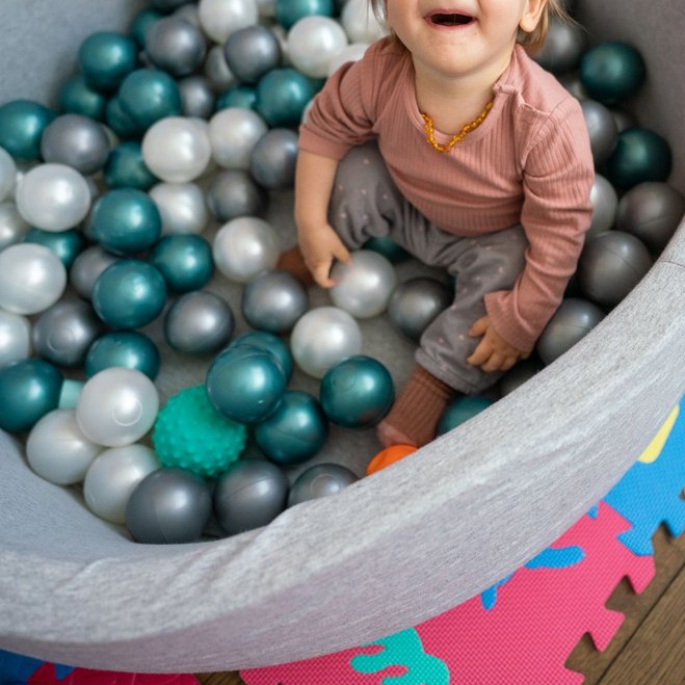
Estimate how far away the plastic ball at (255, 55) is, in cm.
123.3
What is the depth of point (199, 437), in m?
0.97
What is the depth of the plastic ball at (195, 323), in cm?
105.0
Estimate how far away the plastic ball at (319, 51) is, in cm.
121.3
